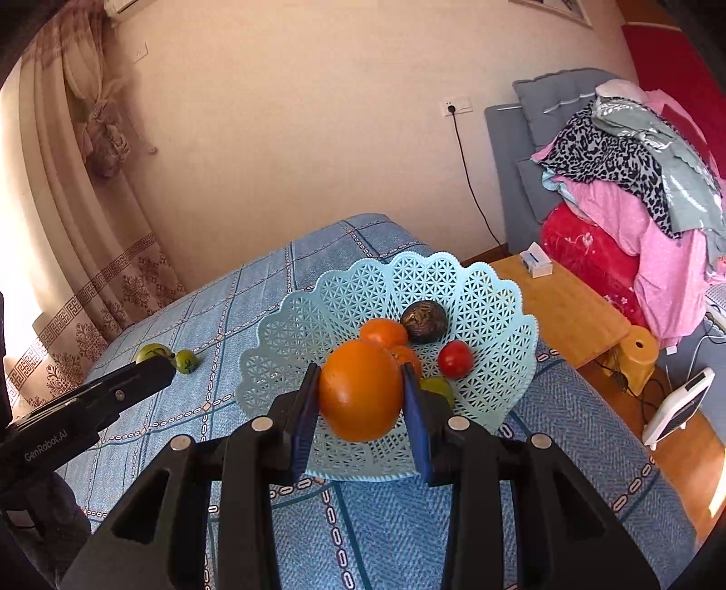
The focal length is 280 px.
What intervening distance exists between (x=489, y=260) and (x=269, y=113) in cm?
142.0

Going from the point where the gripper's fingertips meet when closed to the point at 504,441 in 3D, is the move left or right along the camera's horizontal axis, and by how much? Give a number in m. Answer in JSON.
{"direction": "right", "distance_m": 0.044}

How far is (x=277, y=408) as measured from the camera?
3.55 inches

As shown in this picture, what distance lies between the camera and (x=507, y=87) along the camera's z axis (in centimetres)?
104.0

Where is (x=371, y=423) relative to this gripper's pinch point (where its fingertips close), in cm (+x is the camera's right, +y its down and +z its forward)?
(0.3, 1.2, -2.7)

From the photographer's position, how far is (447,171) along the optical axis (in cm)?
124.7

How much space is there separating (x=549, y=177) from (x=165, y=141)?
176.0 centimetres

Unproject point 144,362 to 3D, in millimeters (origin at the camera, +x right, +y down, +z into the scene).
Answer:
(-120, 35, 118)

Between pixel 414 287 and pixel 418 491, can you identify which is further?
pixel 414 287

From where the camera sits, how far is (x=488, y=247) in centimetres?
152.5

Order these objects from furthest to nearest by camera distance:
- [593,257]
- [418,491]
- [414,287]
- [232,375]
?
[593,257] > [232,375] > [414,287] > [418,491]

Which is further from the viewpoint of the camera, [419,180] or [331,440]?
[419,180]

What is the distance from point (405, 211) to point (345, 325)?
1155 millimetres

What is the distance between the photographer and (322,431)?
0.18m

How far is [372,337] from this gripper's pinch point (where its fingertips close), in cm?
9.6

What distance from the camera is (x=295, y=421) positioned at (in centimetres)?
8.2

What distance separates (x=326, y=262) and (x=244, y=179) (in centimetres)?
91.1

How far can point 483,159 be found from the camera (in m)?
1.25

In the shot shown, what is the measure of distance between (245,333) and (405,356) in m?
0.26

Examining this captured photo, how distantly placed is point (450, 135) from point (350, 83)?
0.55 metres

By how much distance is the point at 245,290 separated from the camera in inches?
19.11

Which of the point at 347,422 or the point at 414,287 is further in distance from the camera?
the point at 414,287

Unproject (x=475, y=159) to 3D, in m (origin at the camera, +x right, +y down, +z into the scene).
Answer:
(0.599, -0.730, 1.239)

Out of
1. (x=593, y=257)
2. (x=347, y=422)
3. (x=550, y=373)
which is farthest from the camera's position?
(x=593, y=257)

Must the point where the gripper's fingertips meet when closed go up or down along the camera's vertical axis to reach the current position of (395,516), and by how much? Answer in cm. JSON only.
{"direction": "down", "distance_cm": 9.3}

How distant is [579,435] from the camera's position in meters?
0.12

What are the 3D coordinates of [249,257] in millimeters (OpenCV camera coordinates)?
(-526, -202, 1241)
